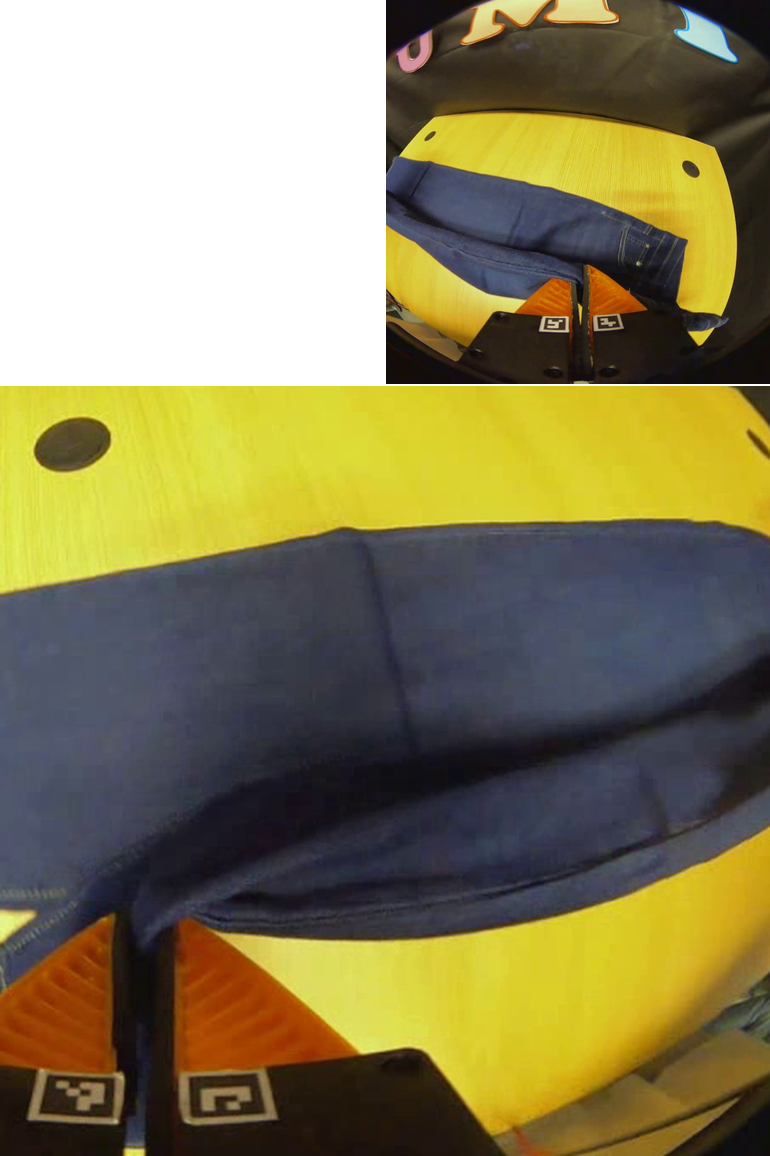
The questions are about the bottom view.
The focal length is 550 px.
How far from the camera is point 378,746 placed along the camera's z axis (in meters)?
0.277

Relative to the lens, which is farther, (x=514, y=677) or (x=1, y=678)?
(x=514, y=677)

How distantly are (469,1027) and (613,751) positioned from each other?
0.625 ft

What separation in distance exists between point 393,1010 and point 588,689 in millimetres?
231

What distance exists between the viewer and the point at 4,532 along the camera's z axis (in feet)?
0.736

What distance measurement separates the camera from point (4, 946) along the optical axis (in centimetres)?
21.5

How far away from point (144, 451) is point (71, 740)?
20.9cm

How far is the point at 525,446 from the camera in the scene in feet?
1.118

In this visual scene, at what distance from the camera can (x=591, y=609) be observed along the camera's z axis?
0.325m

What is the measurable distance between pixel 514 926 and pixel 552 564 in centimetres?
23.9

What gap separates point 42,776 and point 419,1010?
24.9cm

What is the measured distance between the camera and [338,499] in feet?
0.947

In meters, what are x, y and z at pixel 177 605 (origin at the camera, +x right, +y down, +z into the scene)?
(-0.102, -0.096, 0.250)

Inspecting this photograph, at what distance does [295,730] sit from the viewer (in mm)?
265

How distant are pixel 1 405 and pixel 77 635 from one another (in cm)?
22.5

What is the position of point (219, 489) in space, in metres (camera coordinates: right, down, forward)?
(-0.082, -0.186, 0.266)

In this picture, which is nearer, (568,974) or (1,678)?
(1,678)

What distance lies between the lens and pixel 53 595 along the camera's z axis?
22.9 centimetres

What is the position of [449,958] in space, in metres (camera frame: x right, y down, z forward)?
(0.044, 0.114, 0.287)

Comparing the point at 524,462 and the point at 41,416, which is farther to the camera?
the point at 524,462

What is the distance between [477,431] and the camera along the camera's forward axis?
328 mm
